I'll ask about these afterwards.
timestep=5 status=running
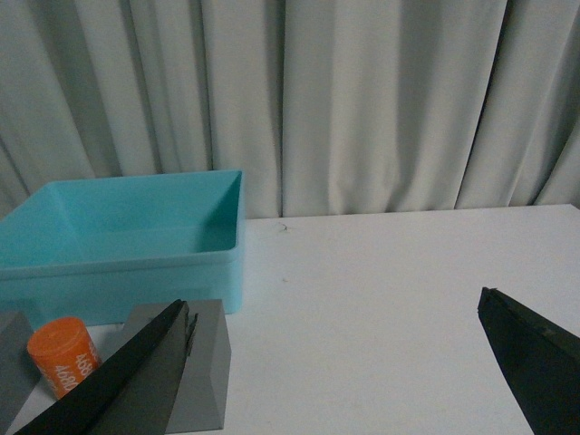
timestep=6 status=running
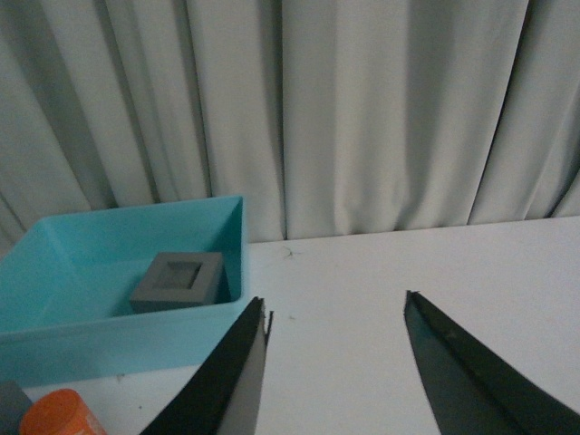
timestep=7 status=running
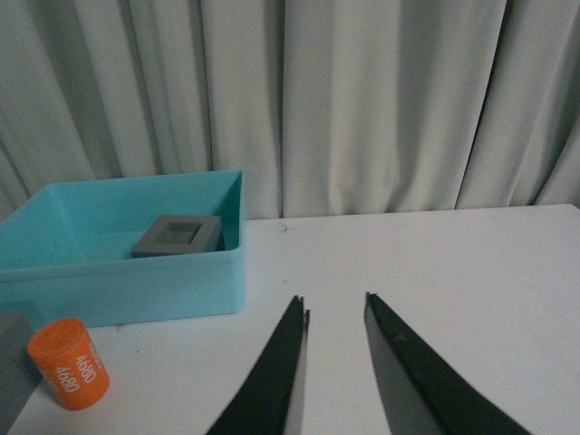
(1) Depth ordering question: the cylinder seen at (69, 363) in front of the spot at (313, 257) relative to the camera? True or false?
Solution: true
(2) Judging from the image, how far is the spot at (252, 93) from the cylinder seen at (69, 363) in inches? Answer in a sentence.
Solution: Measured in 3D, the distance from the spot at (252, 93) to the cylinder seen at (69, 363) is 16.0 inches.
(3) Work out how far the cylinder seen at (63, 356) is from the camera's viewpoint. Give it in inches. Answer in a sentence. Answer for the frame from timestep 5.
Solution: The camera sees the cylinder seen at (63, 356) at a depth of 12.3 inches.
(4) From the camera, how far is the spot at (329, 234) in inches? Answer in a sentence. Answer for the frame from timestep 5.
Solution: The distance from the camera to the spot at (329, 234) is 23.8 inches.
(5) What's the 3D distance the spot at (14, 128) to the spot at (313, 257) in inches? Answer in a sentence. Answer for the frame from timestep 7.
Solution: As the crow flies, the spot at (14, 128) to the spot at (313, 257) is 19.3 inches.
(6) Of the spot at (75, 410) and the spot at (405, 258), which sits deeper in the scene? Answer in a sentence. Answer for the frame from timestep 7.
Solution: Out of the spot at (75, 410) and the spot at (405, 258), the one further from the camera is the spot at (405, 258).
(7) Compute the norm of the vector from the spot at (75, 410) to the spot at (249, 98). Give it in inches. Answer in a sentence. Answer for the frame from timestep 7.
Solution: Taking depth into account, the spot at (75, 410) and the spot at (249, 98) are 17.3 inches apart.
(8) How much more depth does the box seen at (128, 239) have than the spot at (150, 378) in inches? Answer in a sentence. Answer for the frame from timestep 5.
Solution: The front-to-back separation from the spot at (150, 378) back to the box seen at (128, 239) is 20.7 inches.
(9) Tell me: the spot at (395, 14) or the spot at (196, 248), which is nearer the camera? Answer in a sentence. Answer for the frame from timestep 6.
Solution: Looking at the spot at (395, 14) and the spot at (196, 248), the camera sits closer to the spot at (395, 14).
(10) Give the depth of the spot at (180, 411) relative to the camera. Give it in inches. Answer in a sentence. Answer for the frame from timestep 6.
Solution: From where the picture was taken, the spot at (180, 411) is about 2.4 inches away.
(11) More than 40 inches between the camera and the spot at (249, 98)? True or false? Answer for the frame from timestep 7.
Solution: false
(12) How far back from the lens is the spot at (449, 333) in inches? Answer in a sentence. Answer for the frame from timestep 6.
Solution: Relative to the camera, the spot at (449, 333) sits at a depth of 3.1 inches.
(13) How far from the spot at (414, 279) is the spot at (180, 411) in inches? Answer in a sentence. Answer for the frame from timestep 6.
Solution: The actual distance between the spot at (180, 411) and the spot at (414, 279) is close to 20.3 inches.
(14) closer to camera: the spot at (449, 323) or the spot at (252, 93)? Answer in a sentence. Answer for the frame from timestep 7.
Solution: Looking at the spot at (449, 323) and the spot at (252, 93), the camera sits closer to the spot at (449, 323).
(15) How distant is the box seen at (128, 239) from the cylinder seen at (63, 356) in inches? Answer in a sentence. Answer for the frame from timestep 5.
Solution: Measured point to point, the cylinder seen at (63, 356) and the box seen at (128, 239) are 12.3 inches apart.
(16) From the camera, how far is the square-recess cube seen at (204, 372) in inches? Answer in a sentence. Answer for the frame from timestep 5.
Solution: The distance between the lens and the square-recess cube seen at (204, 372) is 11.4 inches.
